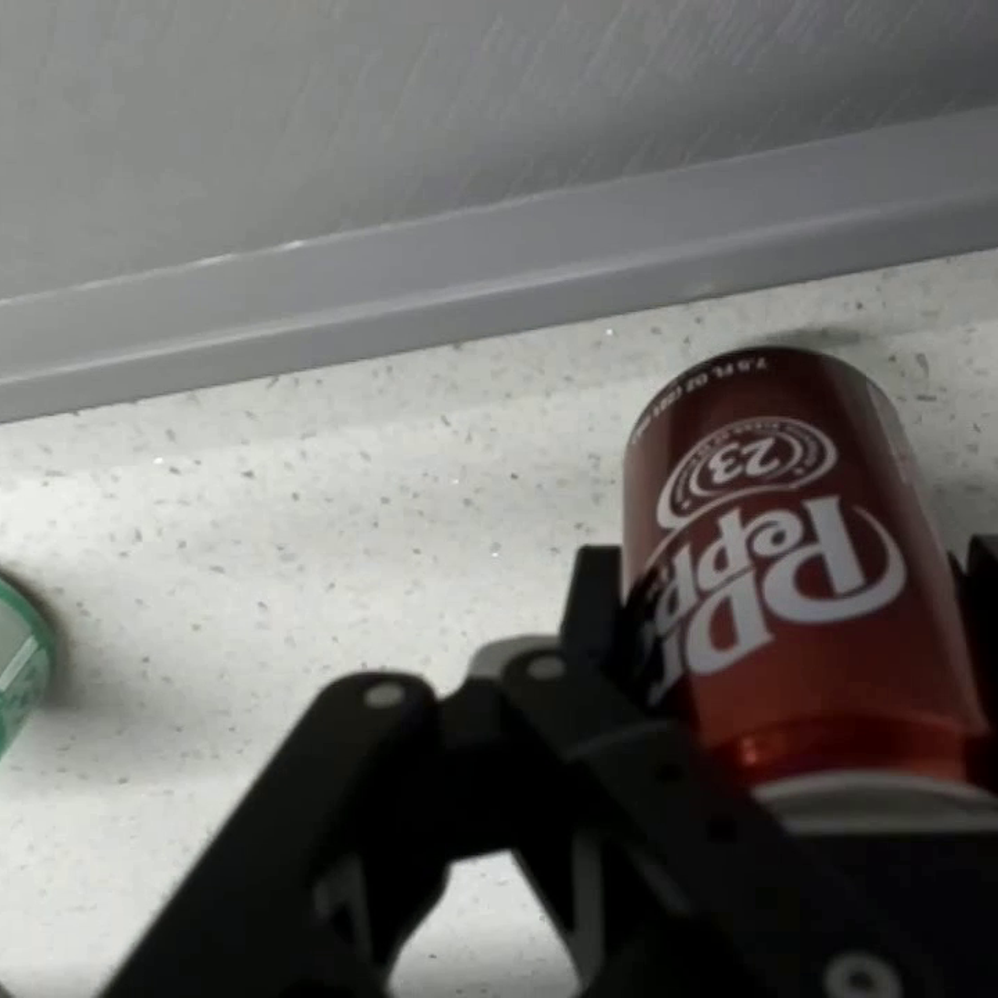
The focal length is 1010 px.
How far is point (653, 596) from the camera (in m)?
0.15
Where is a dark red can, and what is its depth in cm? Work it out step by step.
Location: (794, 587)
Edges: (636, 605), (950, 568)
Apparent size = sqrt((950 - 636)**2 + (605 - 568)**2) = 316 px
Actual size ~ 4.6 cm
Distance = focal length * actual size / apparent size = 1010 * 4.6 / 316 = 14.7 cm
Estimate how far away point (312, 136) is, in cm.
18.8
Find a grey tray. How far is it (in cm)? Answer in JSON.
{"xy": [233, 191], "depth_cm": 19.5}
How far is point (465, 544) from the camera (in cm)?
24.7
